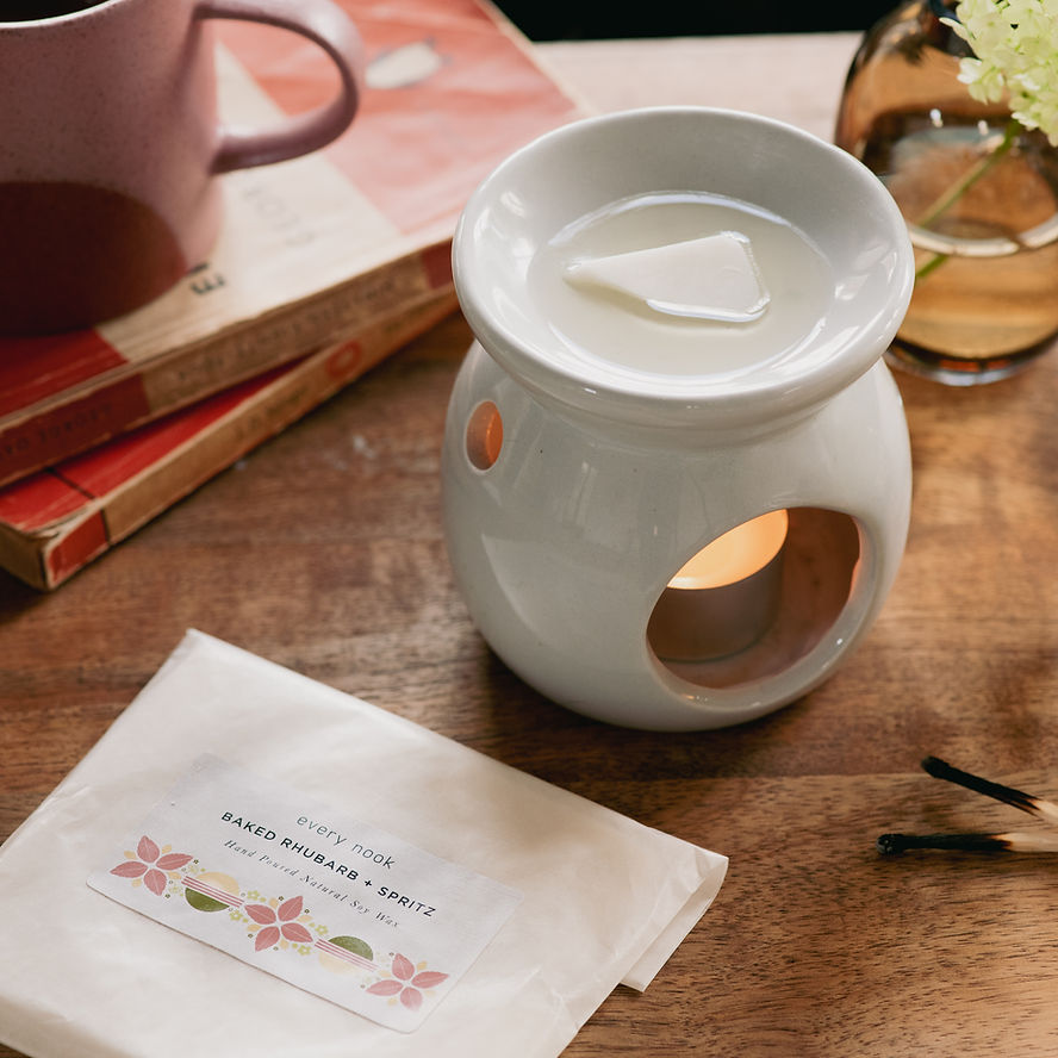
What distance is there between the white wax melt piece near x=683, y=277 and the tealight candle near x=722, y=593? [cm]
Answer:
7.9 centimetres
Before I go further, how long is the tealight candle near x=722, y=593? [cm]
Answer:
4.5 centimetres
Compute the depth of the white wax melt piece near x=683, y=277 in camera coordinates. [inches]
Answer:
16.9 inches
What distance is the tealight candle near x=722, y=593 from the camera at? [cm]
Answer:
46.4 centimetres
